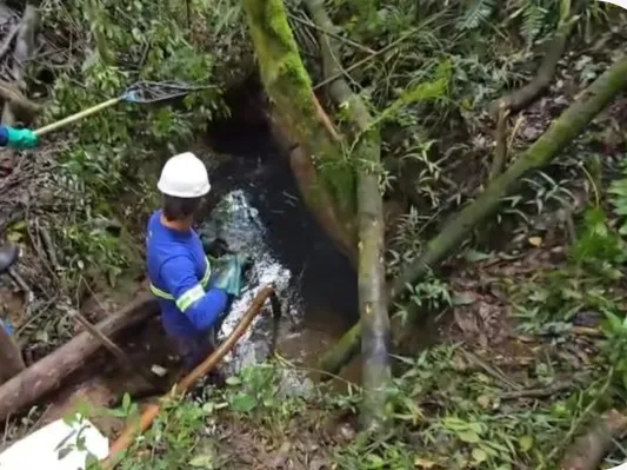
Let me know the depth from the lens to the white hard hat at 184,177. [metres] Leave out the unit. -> 4.859
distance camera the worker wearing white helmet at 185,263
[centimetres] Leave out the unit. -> 491.3
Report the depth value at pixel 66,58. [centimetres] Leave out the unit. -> 523.0
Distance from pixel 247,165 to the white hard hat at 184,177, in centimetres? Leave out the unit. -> 65.8
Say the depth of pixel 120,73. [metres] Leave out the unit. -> 5.252
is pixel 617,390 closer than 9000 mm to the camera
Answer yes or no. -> Yes.
